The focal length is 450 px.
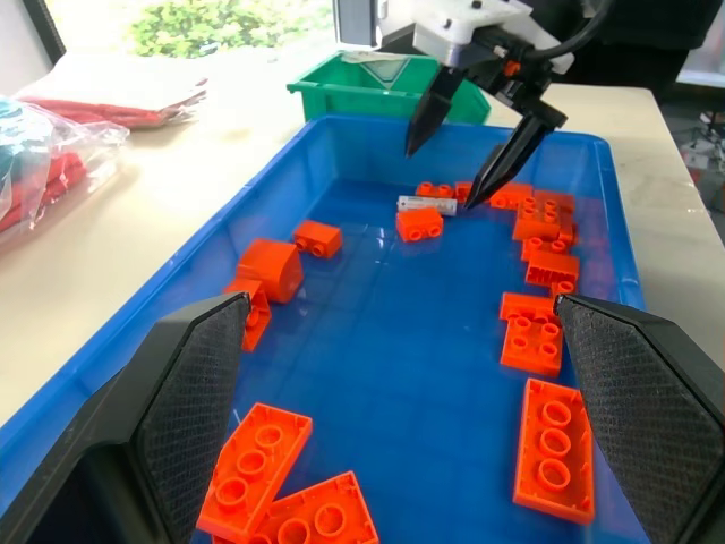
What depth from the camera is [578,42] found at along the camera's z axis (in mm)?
230

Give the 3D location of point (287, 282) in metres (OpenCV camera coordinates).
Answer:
(-0.047, 0.004, 0.274)

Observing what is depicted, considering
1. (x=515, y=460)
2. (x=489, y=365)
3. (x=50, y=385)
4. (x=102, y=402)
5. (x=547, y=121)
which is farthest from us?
(x=547, y=121)

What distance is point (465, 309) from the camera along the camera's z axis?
0.890 ft

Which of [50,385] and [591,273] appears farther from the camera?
[591,273]

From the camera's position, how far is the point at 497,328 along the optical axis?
0.852 ft

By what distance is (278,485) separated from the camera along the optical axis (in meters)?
0.180

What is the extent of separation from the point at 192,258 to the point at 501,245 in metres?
0.205

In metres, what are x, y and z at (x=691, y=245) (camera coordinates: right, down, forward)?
(0.239, -0.022, 0.320)

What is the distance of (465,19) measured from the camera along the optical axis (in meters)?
0.230

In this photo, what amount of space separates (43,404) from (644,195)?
43.2 centimetres

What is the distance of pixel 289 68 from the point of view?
2.238 ft

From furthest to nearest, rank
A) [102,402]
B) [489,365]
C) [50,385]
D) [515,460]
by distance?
[489,365], [515,460], [50,385], [102,402]

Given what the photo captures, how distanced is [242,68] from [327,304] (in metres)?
0.524

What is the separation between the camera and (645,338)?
0.072 m

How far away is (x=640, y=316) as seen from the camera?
7.8cm

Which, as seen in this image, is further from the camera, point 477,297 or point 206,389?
point 477,297

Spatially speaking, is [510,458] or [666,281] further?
[666,281]

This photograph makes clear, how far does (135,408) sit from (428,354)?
7.98 inches

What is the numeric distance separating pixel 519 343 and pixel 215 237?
178mm

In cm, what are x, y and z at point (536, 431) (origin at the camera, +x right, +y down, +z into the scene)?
(7.7, 7.0, 19.9)

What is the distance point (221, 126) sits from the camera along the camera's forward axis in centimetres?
54.2

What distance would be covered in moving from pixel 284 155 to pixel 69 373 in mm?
199
